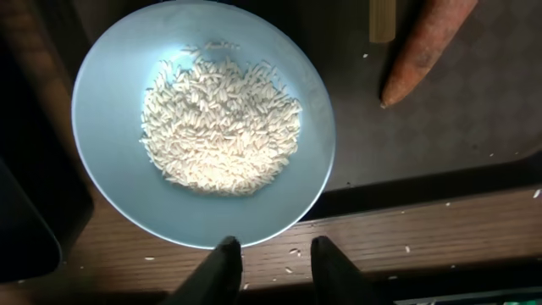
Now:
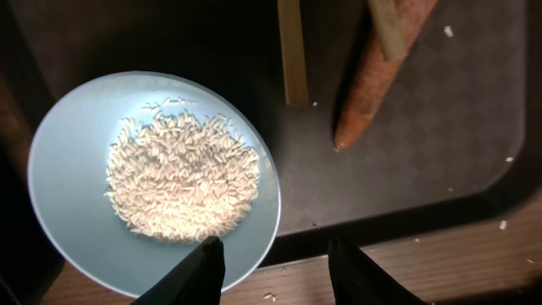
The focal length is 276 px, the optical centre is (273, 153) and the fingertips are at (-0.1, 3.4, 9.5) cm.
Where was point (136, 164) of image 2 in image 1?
[174, 111]
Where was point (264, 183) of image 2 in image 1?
[306, 137]
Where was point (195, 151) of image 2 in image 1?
[236, 99]
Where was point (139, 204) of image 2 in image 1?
[175, 152]
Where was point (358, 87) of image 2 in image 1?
[419, 37]
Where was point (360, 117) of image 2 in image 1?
[415, 71]
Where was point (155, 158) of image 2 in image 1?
[194, 104]
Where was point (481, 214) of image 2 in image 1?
[520, 181]
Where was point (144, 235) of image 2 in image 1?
[179, 184]
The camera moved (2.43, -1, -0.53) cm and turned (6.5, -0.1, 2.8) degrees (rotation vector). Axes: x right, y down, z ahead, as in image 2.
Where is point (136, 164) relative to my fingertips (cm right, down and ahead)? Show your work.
In image 1: (174, 111)
Lens distortion: small
Corrected for the turn = (174, 111) rotated by (-6.5, 0.1, -2.8) degrees = (174, 147)
Parallax in x = 174 - 136 = 38 px
Pixels from centre = 174 - 273 = -99 px
Depth = (focal length * move right - pixels from centre * move ahead) / parallax = (276 * 2.43 - (-99) * (-0.53)) / 38 = (670.68 - 52.47) / 38 = 618.21 / 38 = 16.3 cm
Right of the camera = (x - centre x) * depth / focal length = (136 - 273) * 16.3 / 276 = -8.1 cm
Down from the camera = (y - centre y) * depth / focal length = (164 - 153) * 16.3 / 276 = 0.6 cm
From the fingertips = (right, down, depth) - fingertips = (-8.1, 0.6, 16.3) - (-0.1, 3.4, 9.5) = (-8.0, -2.8, 6.8) cm
Would the fingertips close on that exact spot? no
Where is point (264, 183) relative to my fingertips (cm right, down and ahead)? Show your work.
In image 1: (306, 137)
Lens distortion: small
Corrected for the turn = (306, 137) rotated by (-6.5, 0.1, -2.8) degrees = (306, 167)
Parallax in x = 306 - 264 = 42 px
Pixels from centre = 306 - 273 = 33 px
Depth = (focal length * move right - pixels from centre * move ahead) / parallax = (276 * 2.43 - 33 * (-0.53)) / 42 = (670.68 - (-17.49)) / 42 = 688.17 / 42 = 16.4 cm
Right of the camera = (x - centre x) * depth / focal length = (264 - 273) * 16.4 / 276 = -0.5 cm
Down from the camera = (y - centre y) * depth / focal length = (183 - 153) * 16.4 / 276 = 1.8 cm
From the fingertips = (right, down, depth) - fingertips = (-0.5, 1.8, 16.4) - (-0.1, 3.4, 9.5) = (-0.4, -1.6, 6.9) cm
Would the fingertips close on that exact spot? no
